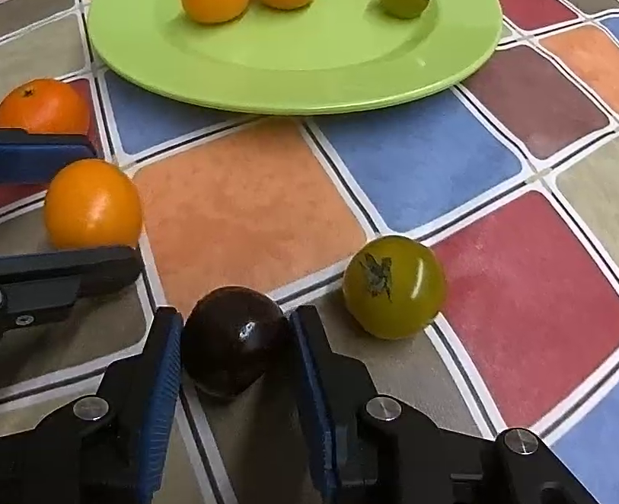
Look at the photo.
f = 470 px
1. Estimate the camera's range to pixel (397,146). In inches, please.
7.0 inches
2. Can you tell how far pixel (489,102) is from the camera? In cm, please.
19.4 centimetres
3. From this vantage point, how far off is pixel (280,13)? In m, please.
0.221 metres
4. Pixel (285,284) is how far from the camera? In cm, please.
14.6 centimetres
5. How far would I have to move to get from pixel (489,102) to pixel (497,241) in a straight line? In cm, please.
7.5 centimetres
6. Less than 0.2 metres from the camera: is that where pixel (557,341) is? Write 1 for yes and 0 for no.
1
